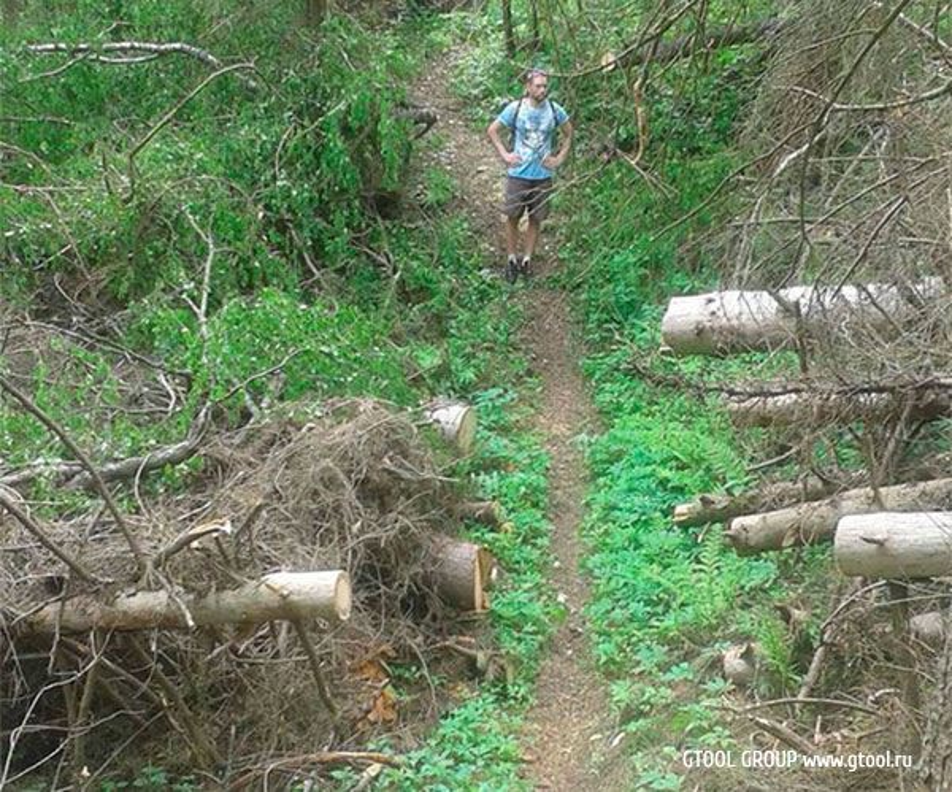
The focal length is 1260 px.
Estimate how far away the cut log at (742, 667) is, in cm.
623.8
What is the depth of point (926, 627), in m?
5.398
